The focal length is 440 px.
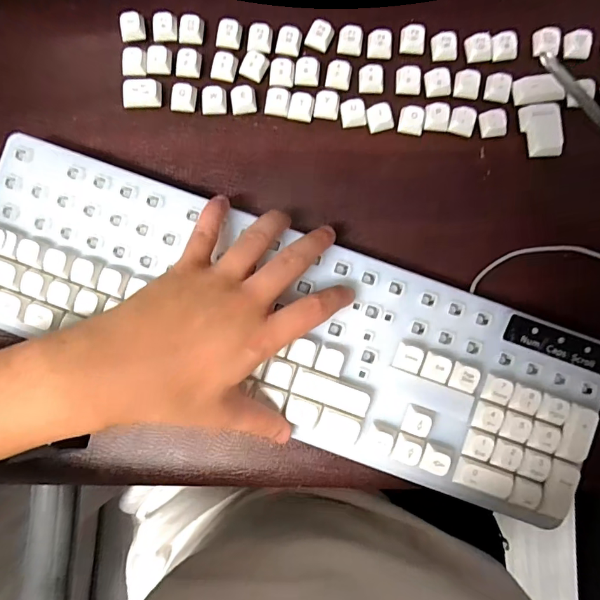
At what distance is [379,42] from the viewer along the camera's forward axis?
318mm

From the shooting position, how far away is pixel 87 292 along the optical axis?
284mm

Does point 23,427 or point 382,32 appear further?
point 382,32

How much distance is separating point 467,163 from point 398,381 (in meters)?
0.169

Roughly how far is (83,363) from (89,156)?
6.81 inches

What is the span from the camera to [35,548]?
1.302ft

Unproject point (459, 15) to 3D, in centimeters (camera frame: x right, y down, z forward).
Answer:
(12.6, -22.5, 34.5)

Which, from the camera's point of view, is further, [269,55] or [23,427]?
[269,55]

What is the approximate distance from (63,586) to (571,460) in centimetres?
43.6

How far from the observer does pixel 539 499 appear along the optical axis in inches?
10.74

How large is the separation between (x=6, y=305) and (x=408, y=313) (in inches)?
10.41

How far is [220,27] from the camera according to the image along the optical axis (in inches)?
12.57

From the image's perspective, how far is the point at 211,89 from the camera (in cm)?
31.3

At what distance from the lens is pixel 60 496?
1.318 ft

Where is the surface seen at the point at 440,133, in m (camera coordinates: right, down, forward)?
(0.103, -0.122, 0.320)

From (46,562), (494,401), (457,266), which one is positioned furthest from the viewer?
(46,562)

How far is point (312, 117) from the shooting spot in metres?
0.318

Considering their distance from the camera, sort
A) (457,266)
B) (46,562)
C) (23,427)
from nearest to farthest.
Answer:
1. (23,427)
2. (457,266)
3. (46,562)

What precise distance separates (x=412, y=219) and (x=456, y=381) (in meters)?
0.120

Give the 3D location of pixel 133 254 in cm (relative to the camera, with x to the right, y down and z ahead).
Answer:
(-11.1, -3.0, 29.2)

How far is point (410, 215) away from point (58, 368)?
24.6 cm

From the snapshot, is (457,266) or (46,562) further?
(46,562)

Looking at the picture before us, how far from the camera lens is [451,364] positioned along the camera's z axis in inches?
10.96
